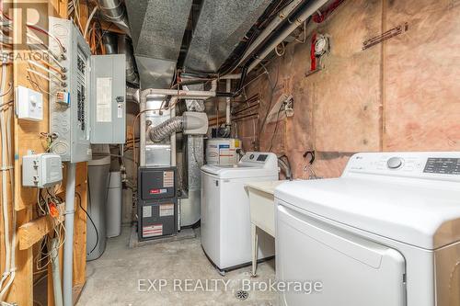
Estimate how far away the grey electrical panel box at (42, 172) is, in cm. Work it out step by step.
Endpoints: (21, 170), (62, 170)
Physical span ~ 18.7 cm
Apparent span = 62 - 21 = 41 px
Focal length ~ 210 px
Depth = focal length * physical span / apparent span = 210 * 18.7 / 41 = 95.8 cm
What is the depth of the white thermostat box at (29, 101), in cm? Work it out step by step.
Endpoints: (29, 88), (29, 120)
Physical span ~ 14.5 cm
Apparent span = 120 - 88 = 32 px
Depth = focal length * physical span / apparent span = 210 * 14.5 / 32 = 95.2 cm
